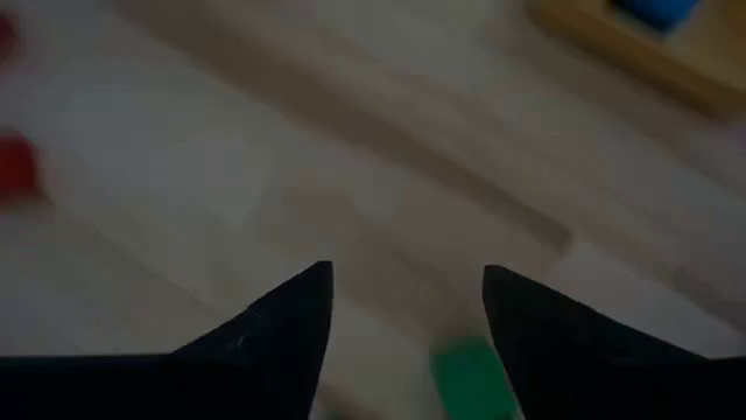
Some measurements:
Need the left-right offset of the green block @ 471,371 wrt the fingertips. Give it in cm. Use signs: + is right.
3
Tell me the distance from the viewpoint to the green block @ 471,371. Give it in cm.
17
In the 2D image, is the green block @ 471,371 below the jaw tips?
yes
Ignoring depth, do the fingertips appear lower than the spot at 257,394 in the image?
no
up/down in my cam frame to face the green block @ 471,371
down
